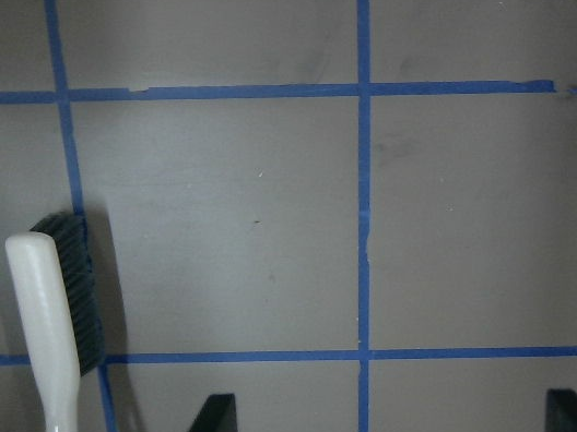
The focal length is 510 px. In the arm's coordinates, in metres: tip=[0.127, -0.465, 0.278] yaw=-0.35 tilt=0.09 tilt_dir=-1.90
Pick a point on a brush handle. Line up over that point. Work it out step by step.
Brush handle: pixel (35, 264)
Spot straight below the gripper: (367, 224)
Offset right in the picture ~ -0.255 m
Offset up in the picture ~ -0.012 m
Picture right, in the arm's axes = (cos(yaw), sin(yaw)) = (cos(-0.35), sin(-0.35)) = (0.939, -0.343)
Picture up, in the arm's axes = (-sin(yaw), cos(yaw)) = (0.343, 0.939)
Move = offset right * picture right + offset up * picture up = -0.255 * (0.939, -0.343) + (-0.012) * (0.343, 0.939) = (-0.244, 0.076) m
Goal = tip + move = (0.127, -0.465) + (-0.244, 0.076) = (-0.117, -0.389) m
Distance to move = sqrt((-0.244)**2 + 0.076**2) = 0.256 m
Lined up to begin with (within 0.02 m)? 0.256 >= 0.02, so no
